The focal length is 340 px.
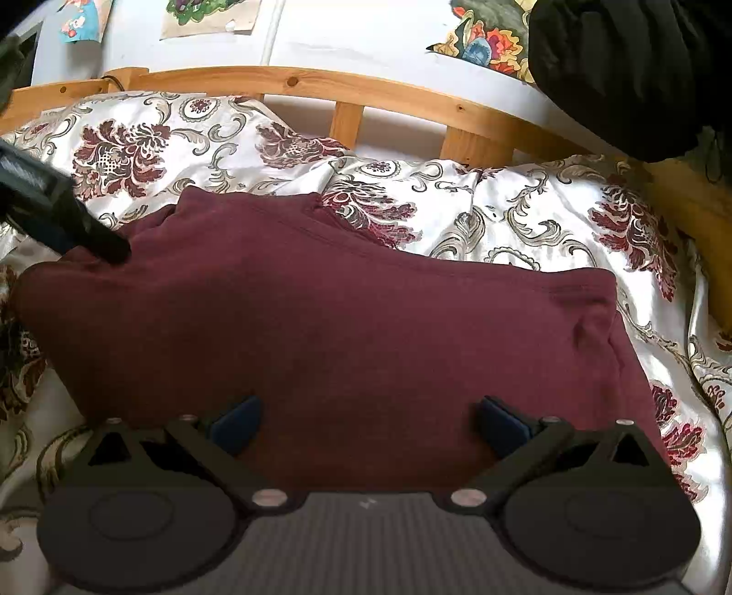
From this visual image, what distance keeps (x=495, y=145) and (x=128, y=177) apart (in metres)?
0.553

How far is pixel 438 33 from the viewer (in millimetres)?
448

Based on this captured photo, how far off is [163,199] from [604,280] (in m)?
0.424

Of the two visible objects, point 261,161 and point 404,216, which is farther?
point 261,161

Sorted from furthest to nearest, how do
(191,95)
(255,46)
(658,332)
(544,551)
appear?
(255,46)
(191,95)
(658,332)
(544,551)

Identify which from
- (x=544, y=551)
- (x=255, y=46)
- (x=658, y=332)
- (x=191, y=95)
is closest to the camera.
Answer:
(x=544, y=551)

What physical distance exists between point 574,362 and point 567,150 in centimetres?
47.5

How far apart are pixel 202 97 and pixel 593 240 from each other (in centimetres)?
62.4

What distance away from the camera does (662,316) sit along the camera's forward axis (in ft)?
0.794

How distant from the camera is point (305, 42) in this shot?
482 millimetres

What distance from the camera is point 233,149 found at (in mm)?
447

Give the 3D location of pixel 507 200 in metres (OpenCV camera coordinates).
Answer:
(0.171, -0.149, 0.385)

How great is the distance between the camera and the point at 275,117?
0.503 meters

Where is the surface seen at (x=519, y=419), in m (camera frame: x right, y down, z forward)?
(0.050, 0.033, 0.103)

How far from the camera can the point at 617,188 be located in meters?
0.338

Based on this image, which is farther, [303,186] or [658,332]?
[303,186]

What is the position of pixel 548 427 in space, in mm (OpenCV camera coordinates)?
(51, 31, 86)

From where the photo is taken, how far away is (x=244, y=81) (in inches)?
18.67

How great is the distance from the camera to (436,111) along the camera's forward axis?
0.474 m

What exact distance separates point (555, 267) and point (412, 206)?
15.9 cm

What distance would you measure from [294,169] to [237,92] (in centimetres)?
24.6

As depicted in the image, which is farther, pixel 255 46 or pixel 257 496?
pixel 255 46

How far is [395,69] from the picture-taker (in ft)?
1.627
